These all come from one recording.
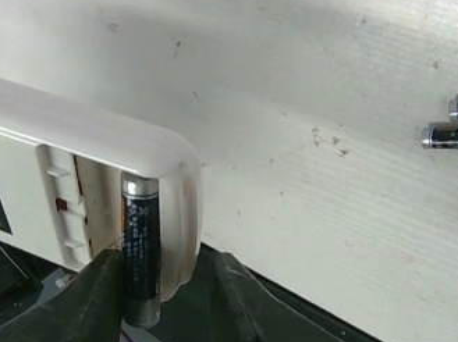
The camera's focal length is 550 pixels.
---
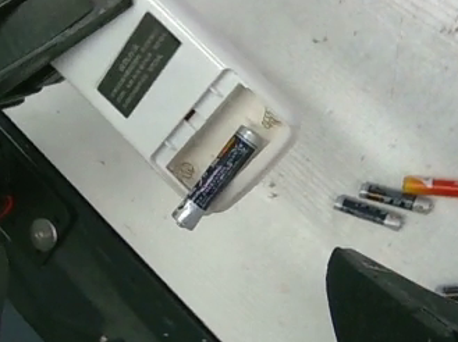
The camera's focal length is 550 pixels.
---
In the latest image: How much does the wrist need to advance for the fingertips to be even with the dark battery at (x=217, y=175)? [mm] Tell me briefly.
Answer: It's 48 mm.
